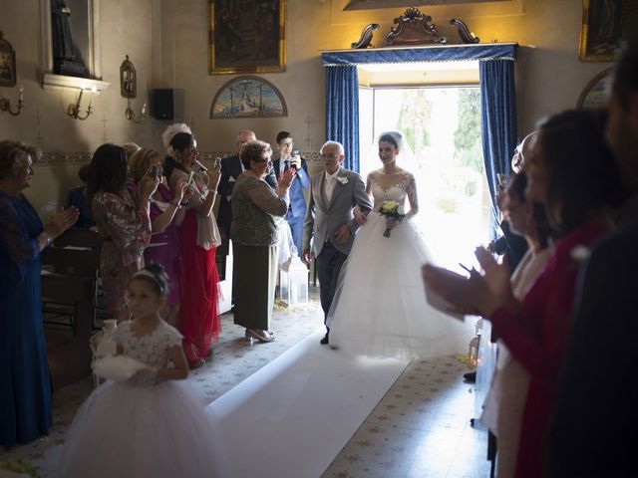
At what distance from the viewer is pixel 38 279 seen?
4.20 m

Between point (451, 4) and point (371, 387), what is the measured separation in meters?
5.56

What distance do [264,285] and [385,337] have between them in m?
1.25

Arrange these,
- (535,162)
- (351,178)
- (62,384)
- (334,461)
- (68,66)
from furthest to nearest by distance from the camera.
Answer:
1. (68,66)
2. (351,178)
3. (62,384)
4. (334,461)
5. (535,162)

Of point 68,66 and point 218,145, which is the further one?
point 218,145

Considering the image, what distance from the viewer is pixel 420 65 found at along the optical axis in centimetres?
925

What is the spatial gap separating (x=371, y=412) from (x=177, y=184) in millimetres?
2333

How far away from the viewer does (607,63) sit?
8.11m

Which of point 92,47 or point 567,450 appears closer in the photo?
point 567,450

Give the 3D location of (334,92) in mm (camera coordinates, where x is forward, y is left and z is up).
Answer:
(9266, -216, 2056)

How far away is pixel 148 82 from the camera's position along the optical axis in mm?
10008

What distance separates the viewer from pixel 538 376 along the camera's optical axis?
174cm

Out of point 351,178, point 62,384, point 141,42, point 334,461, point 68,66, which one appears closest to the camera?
point 334,461

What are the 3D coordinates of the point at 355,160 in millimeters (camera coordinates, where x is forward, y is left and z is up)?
(9320, -512, 1101)

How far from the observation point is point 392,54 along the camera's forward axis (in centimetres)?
889

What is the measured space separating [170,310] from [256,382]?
94 centimetres

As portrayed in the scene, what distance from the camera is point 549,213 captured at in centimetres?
178

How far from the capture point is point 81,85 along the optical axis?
8.40 meters

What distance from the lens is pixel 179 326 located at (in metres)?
5.83

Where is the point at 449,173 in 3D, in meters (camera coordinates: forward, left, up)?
(9.77, -1.92, 0.96)

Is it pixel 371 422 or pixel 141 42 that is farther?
pixel 141 42

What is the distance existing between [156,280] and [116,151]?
168 cm

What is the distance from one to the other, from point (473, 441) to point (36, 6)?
6.79 m
